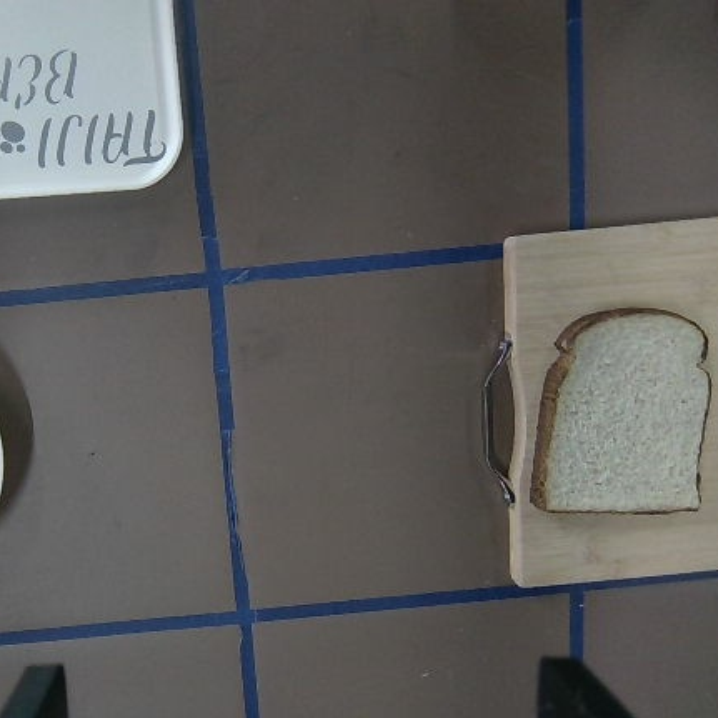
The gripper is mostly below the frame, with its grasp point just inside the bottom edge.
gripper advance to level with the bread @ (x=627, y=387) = 0.337 m
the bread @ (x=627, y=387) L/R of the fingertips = Right
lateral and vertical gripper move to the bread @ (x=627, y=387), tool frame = Right: 0.235 m / up: 0.035 m
